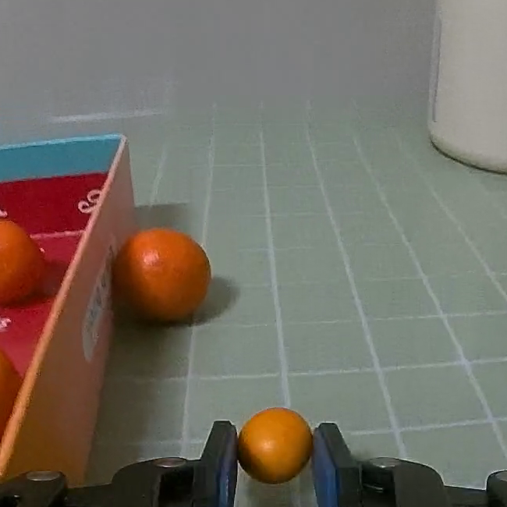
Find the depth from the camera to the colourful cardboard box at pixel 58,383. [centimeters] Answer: 15.7 centimeters
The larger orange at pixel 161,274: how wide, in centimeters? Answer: 4.1 centimeters
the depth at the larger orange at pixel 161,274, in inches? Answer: 9.2 inches
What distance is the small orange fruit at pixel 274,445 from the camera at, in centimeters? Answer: 13.8 centimeters
